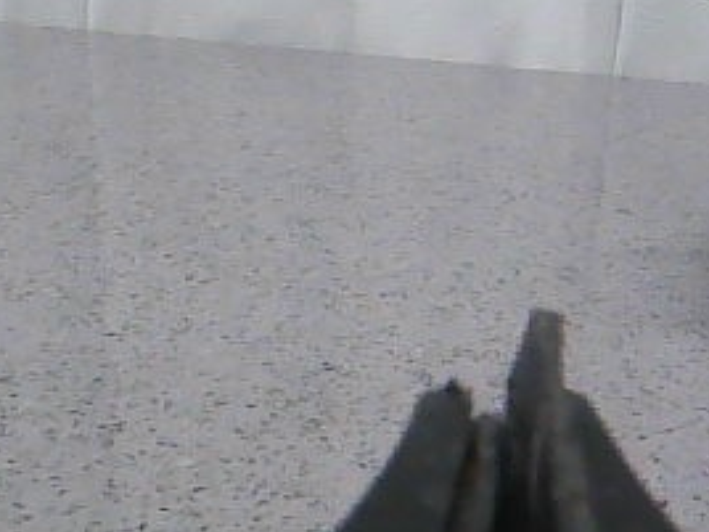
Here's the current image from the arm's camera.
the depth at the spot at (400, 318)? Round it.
About 42 cm.
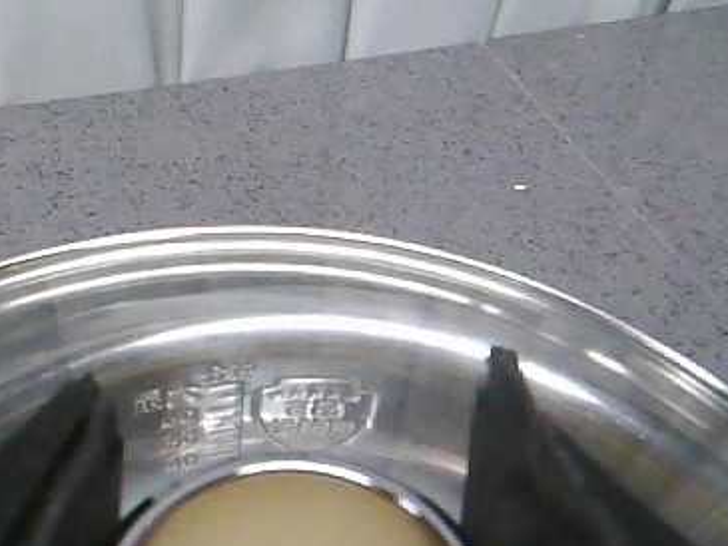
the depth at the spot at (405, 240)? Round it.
About 44 cm.
